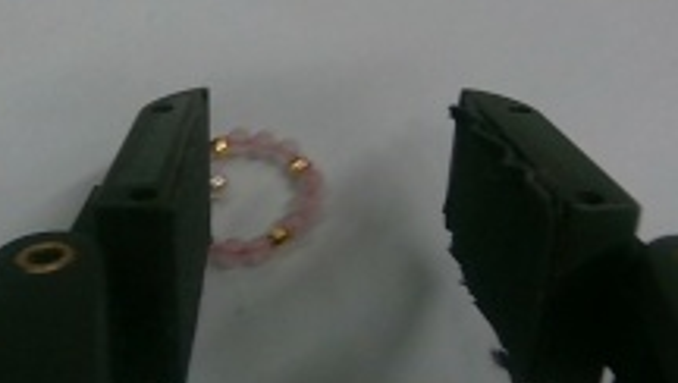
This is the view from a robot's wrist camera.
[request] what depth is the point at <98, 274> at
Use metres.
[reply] 0.065 m
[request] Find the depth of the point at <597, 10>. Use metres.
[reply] 0.148 m
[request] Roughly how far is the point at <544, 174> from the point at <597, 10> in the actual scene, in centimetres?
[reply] 8.5 cm
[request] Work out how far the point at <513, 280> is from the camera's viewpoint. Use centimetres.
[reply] 8.3 cm
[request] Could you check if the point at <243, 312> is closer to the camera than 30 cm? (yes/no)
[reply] yes
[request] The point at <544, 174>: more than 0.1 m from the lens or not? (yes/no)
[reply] no
